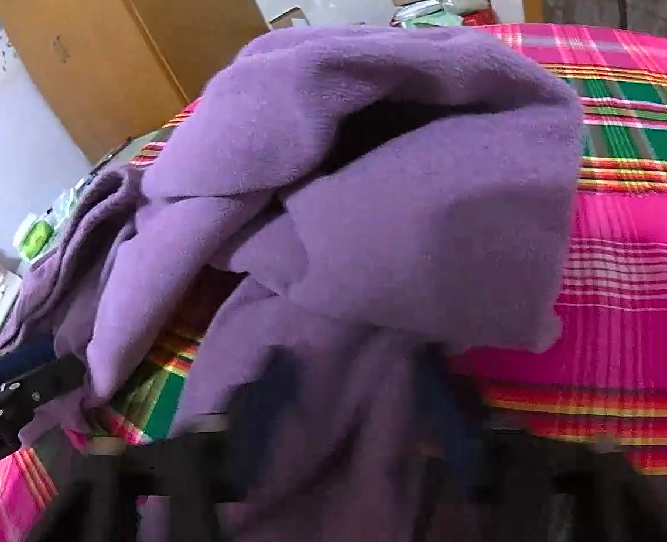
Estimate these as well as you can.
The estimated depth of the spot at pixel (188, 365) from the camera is 17.1 cm.
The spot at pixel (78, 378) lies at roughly 16.4 cm from the camera.
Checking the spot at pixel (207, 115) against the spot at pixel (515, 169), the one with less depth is the spot at pixel (515, 169).
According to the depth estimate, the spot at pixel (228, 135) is 11.2 cm from the camera.
